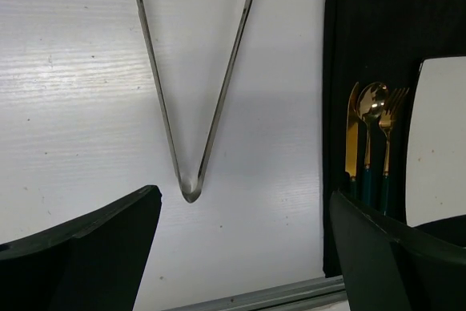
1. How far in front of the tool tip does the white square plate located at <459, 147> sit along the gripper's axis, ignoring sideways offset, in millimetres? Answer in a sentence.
The axial distance from the jaws to the white square plate located at <459, 147> is 192 millimetres.
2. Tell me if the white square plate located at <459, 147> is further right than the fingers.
yes
